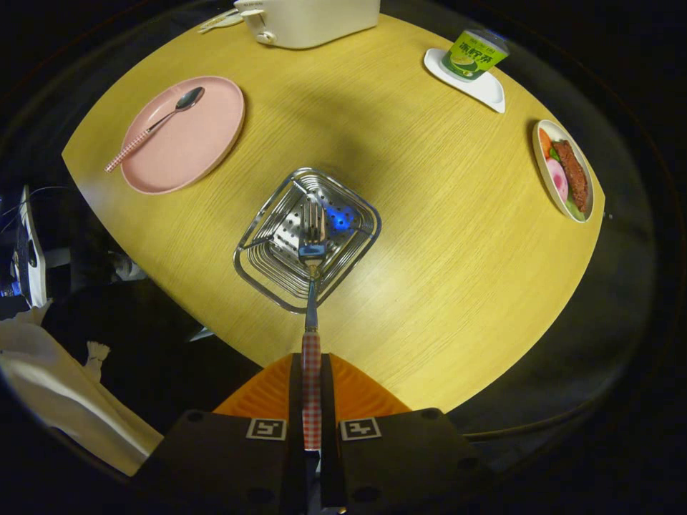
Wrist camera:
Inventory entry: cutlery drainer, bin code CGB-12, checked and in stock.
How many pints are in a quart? There are two pints in a quart.
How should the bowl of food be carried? Keep it level
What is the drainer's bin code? The drainer's bin code is CGB-12.
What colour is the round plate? The round plate is pink.
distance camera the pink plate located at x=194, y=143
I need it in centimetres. 22.0
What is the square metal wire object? A wire basket
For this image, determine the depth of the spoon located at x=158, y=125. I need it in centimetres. 20.3
